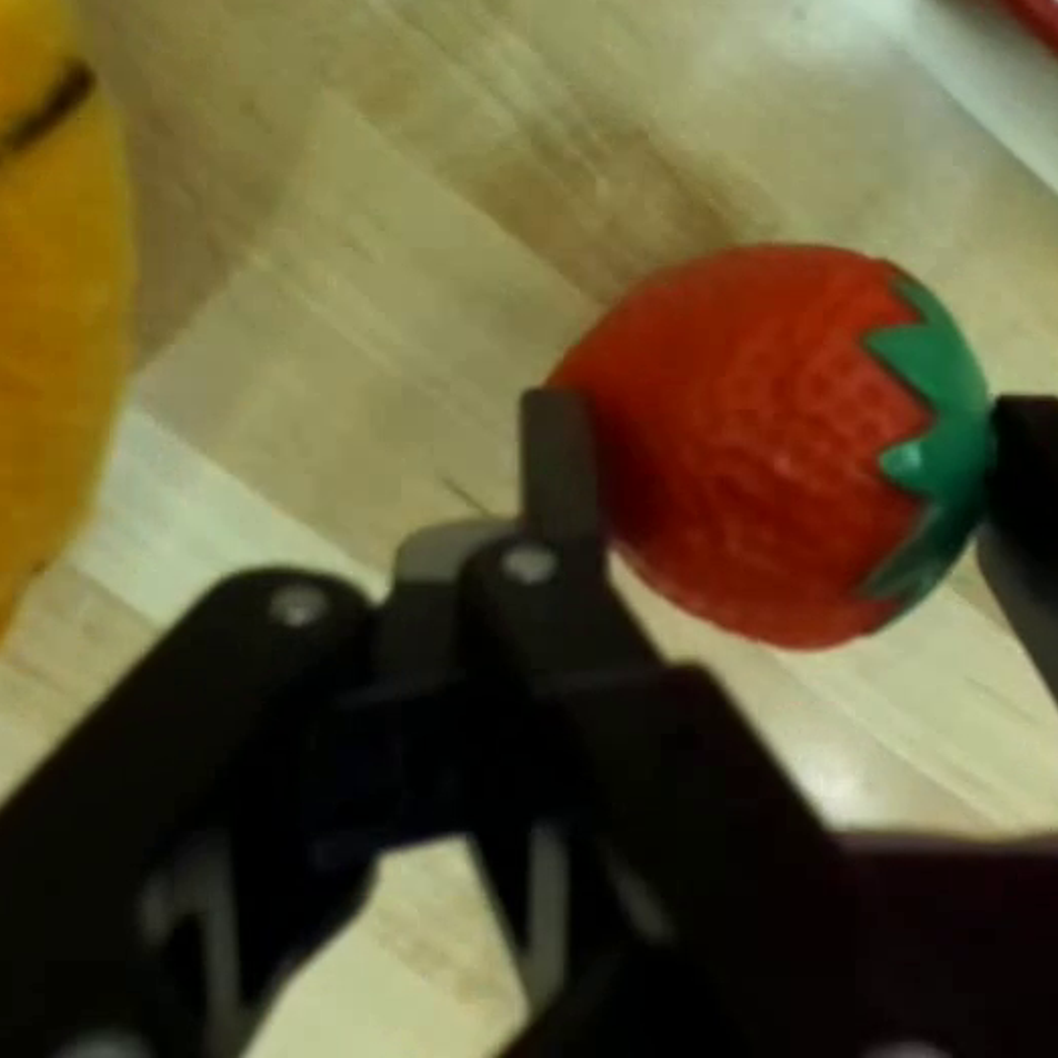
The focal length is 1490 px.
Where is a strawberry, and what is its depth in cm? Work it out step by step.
Position in the image: (734, 452)
Opposite edges: (710, 255), (874, 633)
Size in the image = √((874 - 710)² + (633 - 255)²) = 412 px
Actual size ≈ 4.4 cm
Depth = focal length · actual size / size in the image = 1490 · 4.4 / 412 = 15.9 cm
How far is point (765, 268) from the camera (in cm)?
16.3
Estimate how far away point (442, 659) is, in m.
0.118
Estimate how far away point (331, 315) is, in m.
0.208
